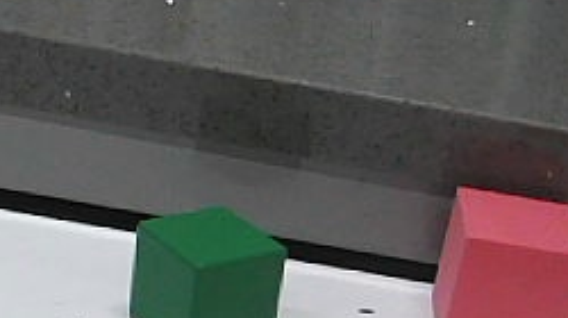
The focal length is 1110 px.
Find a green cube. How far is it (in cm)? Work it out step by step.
Position in the image: (210, 271)
Edges: (132, 279), (277, 293)
Size in the image = √((277 − 132)² + (293 − 279)²) = 146 px
True size ≈ 6.4 cm
Distance from the camera = focal length × true size ÷ size in the image = 1110 × 6.4 ÷ 146 = 48.7 cm
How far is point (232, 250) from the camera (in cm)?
47.3
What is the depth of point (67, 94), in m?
0.563
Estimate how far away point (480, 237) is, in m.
0.499
